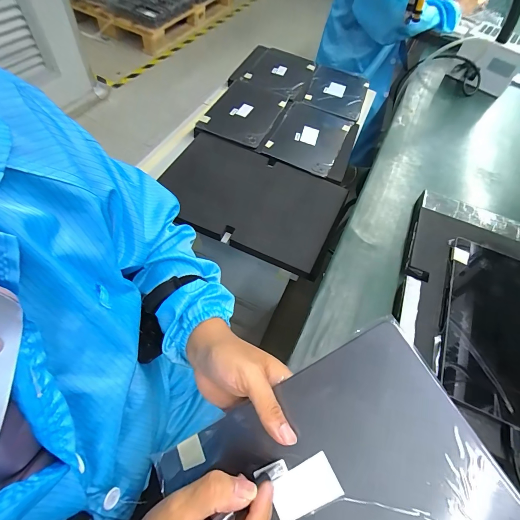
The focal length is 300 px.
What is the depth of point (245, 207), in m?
0.653
